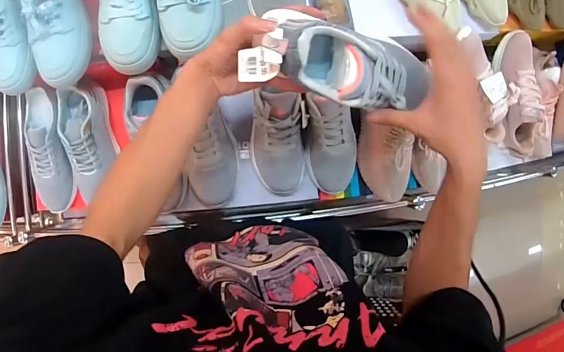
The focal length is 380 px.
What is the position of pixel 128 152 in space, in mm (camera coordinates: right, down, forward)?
(-167, -24, 396)

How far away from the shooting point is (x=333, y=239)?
1.940 feet

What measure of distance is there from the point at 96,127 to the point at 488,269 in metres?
1.697

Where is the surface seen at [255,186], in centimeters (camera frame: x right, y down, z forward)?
(-4.8, 1.8, 68.9)

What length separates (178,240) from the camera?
56.3 centimetres

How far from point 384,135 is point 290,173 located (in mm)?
176

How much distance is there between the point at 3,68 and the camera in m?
0.469

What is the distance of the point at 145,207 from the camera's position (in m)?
0.414

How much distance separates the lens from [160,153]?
40.9 centimetres

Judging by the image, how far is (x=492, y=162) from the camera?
2.437ft

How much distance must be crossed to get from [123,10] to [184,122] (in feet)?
0.696

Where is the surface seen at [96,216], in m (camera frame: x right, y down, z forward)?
(-0.196, 0.048, 0.375)

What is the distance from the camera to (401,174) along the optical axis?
65.1 cm

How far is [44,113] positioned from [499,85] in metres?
0.788

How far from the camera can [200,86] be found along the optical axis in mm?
425

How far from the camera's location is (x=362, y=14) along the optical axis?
0.568 meters
